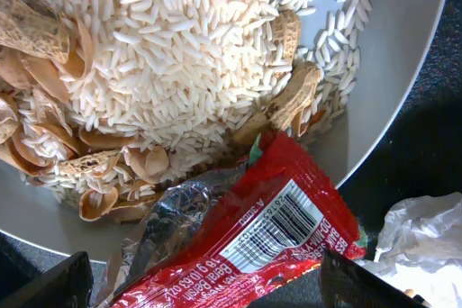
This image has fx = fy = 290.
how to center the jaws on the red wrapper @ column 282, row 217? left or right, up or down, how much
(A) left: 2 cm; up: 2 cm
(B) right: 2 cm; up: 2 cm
B
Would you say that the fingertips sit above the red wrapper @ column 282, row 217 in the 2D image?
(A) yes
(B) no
B
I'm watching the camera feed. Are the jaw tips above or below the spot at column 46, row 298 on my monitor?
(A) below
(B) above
B
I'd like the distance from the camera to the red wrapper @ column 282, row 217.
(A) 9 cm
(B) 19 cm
A
